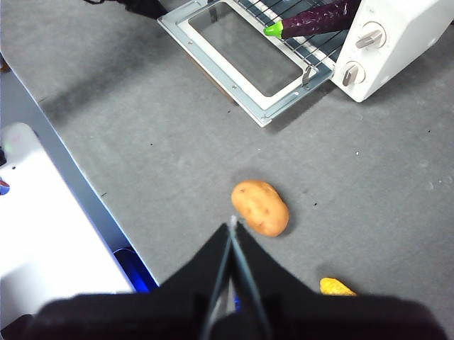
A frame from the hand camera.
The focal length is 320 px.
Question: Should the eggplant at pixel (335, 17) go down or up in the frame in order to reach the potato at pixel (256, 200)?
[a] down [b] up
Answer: a

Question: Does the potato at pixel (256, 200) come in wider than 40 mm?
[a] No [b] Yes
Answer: b

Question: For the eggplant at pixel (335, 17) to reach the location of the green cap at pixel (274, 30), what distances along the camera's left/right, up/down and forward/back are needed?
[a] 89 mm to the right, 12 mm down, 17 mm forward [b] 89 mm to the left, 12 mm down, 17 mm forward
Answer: b

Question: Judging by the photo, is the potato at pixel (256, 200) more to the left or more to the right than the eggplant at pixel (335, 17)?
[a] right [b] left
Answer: b

